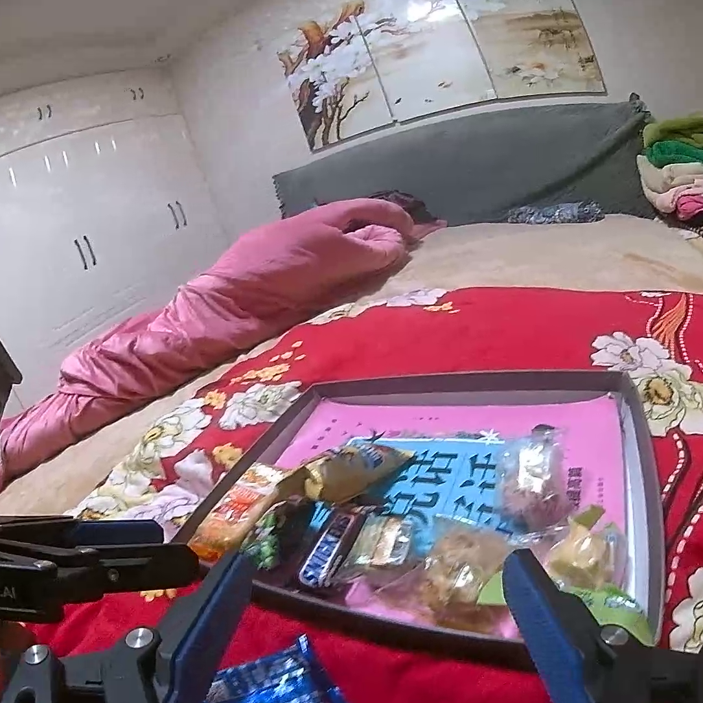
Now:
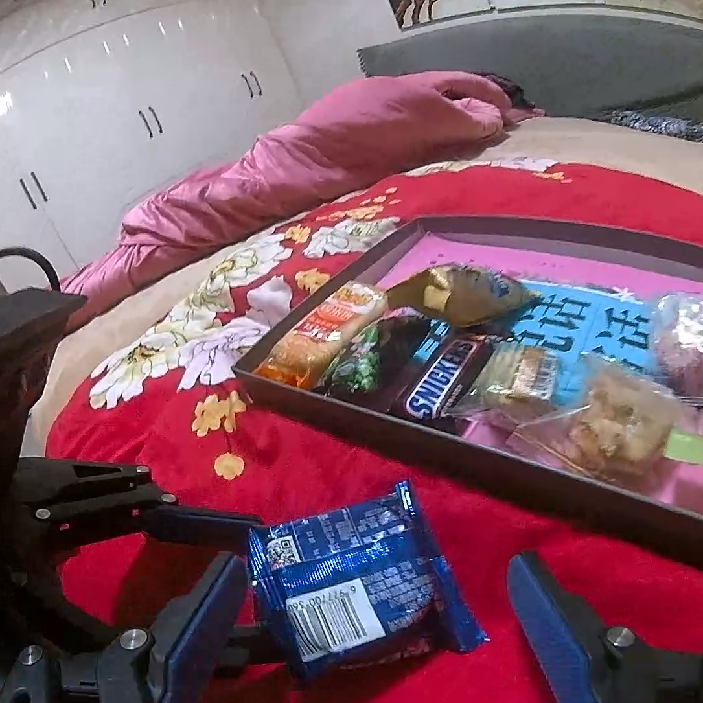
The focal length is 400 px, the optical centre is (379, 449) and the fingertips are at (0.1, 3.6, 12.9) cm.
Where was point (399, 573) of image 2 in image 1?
out of view
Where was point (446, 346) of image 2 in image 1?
[330, 521]
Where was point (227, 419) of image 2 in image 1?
[168, 587]
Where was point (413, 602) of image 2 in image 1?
out of view
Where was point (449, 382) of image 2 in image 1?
[331, 554]
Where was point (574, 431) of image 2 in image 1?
[421, 587]
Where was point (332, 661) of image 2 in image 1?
out of view
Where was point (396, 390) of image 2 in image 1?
[293, 562]
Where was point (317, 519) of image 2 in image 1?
[239, 668]
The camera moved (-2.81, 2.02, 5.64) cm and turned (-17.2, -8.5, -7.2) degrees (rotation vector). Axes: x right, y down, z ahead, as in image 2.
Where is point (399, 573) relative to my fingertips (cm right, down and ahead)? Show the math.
Match in image 1: out of view, so can't triangulate
Estimated depth: about 13.0 cm
Right of the camera: about 0.7 cm
Down from the camera: about 4.2 cm
From the fingertips = (right, down, depth) - fingertips = (0.7, 4.2, 13.0) - (0.1, 3.6, 12.9) = (0.6, 0.6, 0.1) cm
If I closed now, would that point be between the fingertips? yes
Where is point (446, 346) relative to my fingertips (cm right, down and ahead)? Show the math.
Match in image 1: (330, 521)
Lens distortion: small
With the camera's turn undone = (330, 521) rotated by (17.2, 8.5, 7.2) degrees = (389, 397)
Parallax in x = 389 - 446 = -57 px
Pixels from centre = 389 - 379 = 10 px
Depth = (focal length * move right - pixels from centre * move ahead) / parallax = (400 * (-2.81) - 10 * 5.64) / (-57) = (-1124 - 56.4) / (-57) = -1180.4 / (-57) = 20.7 cm
Right of the camera: about 3.6 cm
Down from the camera: about -5.5 cm
From the fingertips = (right, down, depth) - fingertips = (3.6, -5.5, 20.7) - (0.1, 3.6, 12.9) = (3.5, -9.1, 7.8) cm
If I closed now, would that point be between the fingertips? no
